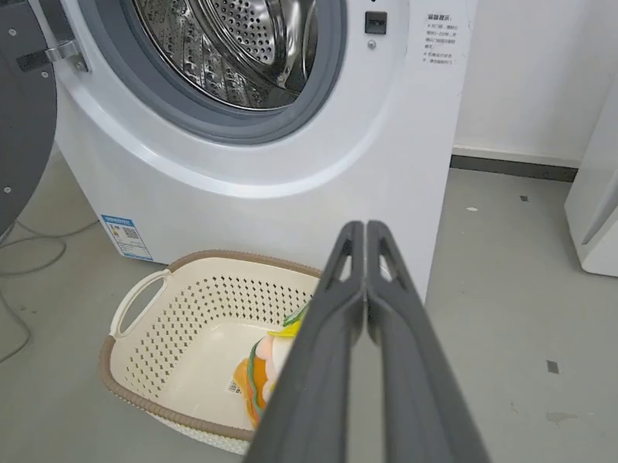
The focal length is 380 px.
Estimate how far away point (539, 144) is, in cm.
95.3
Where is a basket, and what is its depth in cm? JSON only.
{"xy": [227, 296], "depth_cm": 63.8}
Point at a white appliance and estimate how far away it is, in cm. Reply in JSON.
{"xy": [241, 62], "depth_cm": 83.5}
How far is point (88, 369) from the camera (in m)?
0.606
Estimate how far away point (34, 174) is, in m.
0.483
